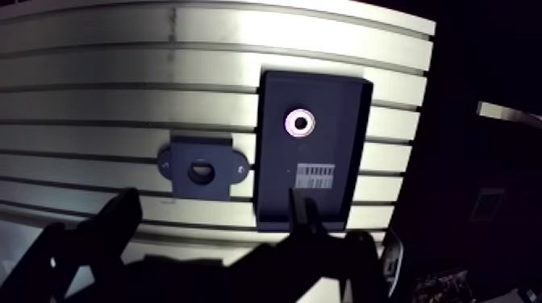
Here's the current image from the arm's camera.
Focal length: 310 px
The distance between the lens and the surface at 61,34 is 30.6cm.
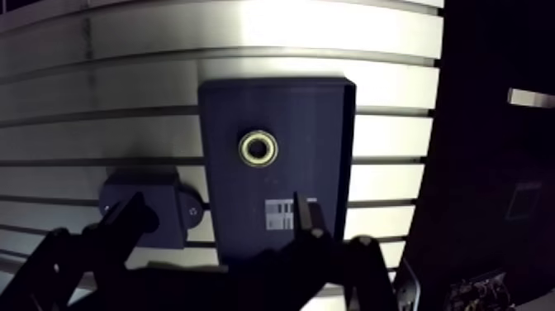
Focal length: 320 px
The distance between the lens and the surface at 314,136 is 28.1cm.
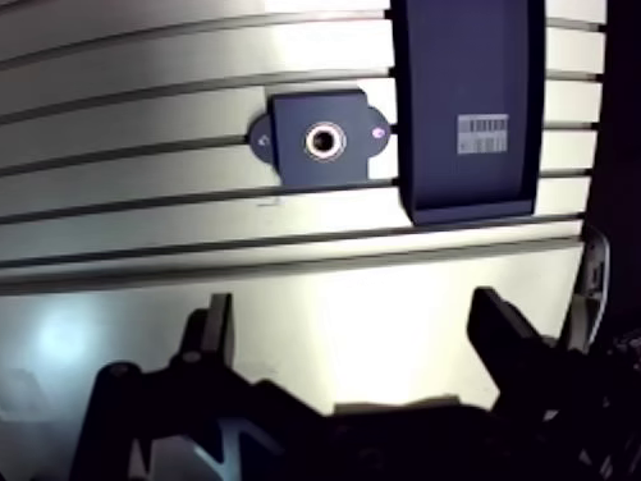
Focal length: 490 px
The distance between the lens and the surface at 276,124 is 37.9cm.
